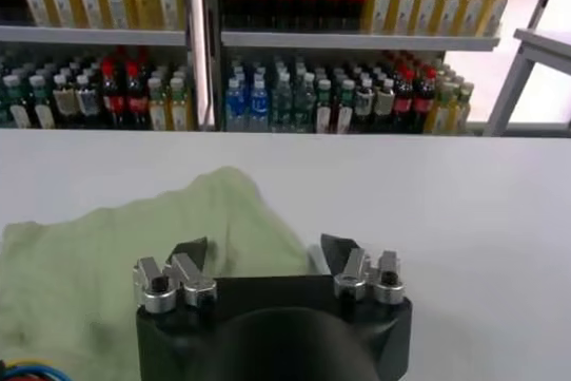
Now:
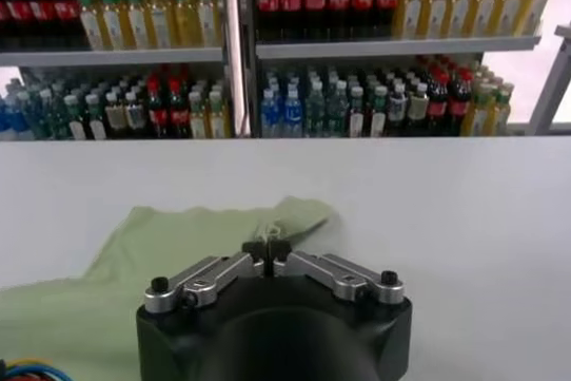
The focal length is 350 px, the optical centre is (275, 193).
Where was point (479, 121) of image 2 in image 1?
[442, 119]
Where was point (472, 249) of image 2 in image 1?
[468, 262]
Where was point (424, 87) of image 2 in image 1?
[390, 82]
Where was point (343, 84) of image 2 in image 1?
[311, 77]
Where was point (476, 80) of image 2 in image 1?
[439, 78]
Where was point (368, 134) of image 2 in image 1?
[335, 128]
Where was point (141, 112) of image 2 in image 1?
[95, 97]
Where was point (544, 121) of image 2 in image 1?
[501, 121]
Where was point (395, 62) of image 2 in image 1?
[362, 56]
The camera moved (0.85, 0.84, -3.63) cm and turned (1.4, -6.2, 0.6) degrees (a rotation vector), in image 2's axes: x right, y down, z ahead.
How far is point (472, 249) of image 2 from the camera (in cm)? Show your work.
Match in image 1: (468, 262)
Lens distortion: small
With the camera's turn undone = (468, 262) rotated by (-1.4, 6.2, -0.6) degrees = (523, 274)
Shift in x = 523 - 472 = 51 px
Pixels from centre = 523 - 275 = 248 px
Depth = (focal length * move right - pixels from centre * move ahead) / shift = (350 * 0.85 - 248 * (-3.63)) / 51 = (297.5 - (-900.24)) / 51 = 1197.74 / 51 = 23.5 cm
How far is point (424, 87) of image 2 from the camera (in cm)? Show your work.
Match in image 1: (390, 82)
Lens distortion: small
With the camera's turn undone = (390, 82) rotated by (-1.4, 6.2, -0.6) degrees = (431, 85)
Shift in x = 431 - 424 = 7 px, too small to triangulate
Depth: about 117.7 cm
